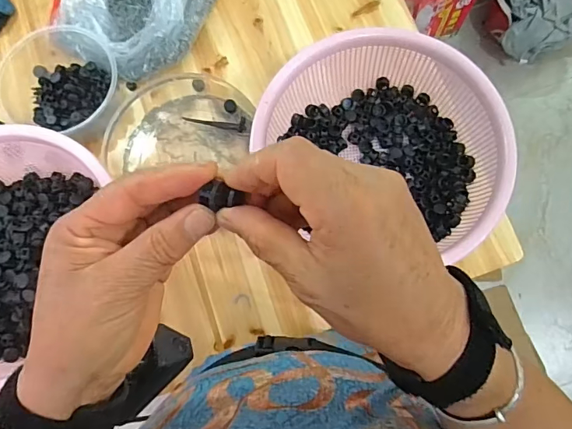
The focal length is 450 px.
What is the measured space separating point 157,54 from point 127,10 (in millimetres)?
101

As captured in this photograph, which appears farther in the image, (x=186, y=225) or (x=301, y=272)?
(x=186, y=225)

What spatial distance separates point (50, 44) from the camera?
638 mm

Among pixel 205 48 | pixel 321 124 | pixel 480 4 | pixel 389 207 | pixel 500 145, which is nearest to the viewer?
pixel 389 207

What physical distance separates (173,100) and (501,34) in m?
1.117

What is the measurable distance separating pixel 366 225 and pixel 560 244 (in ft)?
4.475

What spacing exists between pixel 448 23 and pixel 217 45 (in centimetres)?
100.7

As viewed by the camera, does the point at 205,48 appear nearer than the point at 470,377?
No

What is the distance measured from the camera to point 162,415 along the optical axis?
1.174ft

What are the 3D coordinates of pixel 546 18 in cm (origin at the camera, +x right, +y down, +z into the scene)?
(74.1, -55.9, 123.4)

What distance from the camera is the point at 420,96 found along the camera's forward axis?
57.4cm

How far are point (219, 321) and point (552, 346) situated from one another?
113.9cm

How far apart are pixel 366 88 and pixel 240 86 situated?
0.566 feet

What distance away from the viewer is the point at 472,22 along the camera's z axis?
139.5 centimetres

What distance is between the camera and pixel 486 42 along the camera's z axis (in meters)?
1.414

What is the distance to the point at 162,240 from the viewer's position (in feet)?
0.746

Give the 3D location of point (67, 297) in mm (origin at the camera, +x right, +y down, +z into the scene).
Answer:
(-104, 38, 221)

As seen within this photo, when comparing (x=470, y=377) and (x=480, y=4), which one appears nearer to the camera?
(x=470, y=377)

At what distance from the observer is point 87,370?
231 millimetres

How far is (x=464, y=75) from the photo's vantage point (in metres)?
0.490

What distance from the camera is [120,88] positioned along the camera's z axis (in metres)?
0.615

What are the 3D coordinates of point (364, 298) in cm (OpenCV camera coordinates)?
(3.3, 3.4, 18.9)

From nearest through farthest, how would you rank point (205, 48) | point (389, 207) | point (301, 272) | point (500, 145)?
point (389, 207)
point (301, 272)
point (500, 145)
point (205, 48)
